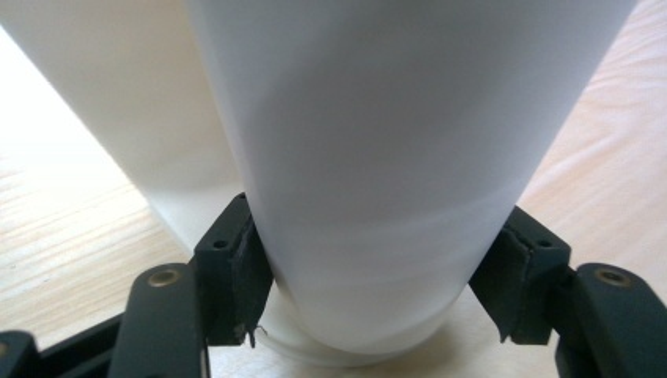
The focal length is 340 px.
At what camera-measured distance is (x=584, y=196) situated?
152mm

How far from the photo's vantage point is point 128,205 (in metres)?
0.162

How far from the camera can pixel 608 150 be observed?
16.8cm

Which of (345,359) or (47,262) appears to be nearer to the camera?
(345,359)

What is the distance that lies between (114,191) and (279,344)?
115 mm

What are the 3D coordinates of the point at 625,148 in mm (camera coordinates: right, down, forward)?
(145, -20, 169)

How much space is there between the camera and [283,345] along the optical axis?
11.8 cm

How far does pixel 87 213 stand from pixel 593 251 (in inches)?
8.73

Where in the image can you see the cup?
(378, 158)

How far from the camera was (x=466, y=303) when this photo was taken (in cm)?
12.3

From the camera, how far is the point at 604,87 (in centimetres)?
20.0

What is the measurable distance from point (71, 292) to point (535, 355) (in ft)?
0.574

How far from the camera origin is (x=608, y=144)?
0.562 ft

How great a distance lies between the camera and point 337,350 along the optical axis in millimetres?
96

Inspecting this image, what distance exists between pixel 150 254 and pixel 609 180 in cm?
20.9

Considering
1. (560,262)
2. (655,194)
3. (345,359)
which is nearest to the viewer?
(560,262)

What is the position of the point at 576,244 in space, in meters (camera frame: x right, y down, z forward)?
(0.098, 0.022, 0.137)

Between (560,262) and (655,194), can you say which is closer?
(560,262)
